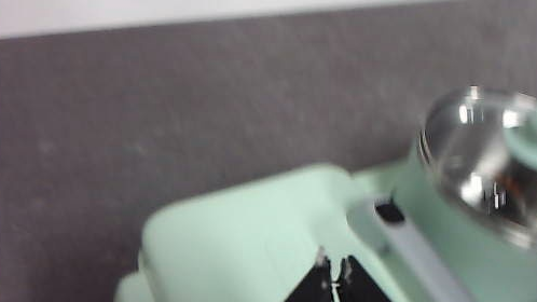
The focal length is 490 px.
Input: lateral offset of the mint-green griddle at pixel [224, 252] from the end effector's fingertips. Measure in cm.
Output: left: 7.5 cm
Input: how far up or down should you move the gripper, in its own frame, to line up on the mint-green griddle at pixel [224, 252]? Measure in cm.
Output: down: 10.2 cm
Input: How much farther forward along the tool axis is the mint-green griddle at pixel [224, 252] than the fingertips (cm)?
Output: 17.4 cm
